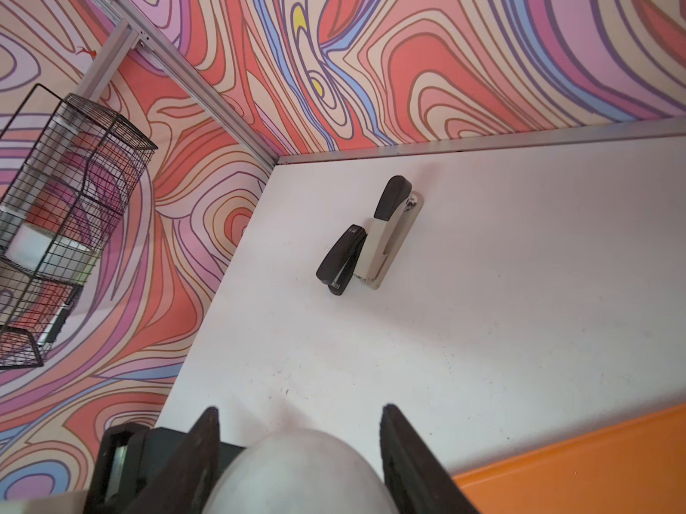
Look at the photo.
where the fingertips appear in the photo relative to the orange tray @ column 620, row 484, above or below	above
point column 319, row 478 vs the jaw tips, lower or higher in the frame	lower
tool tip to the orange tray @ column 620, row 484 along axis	6.8 cm
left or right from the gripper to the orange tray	right
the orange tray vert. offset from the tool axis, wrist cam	down: 16.1 cm
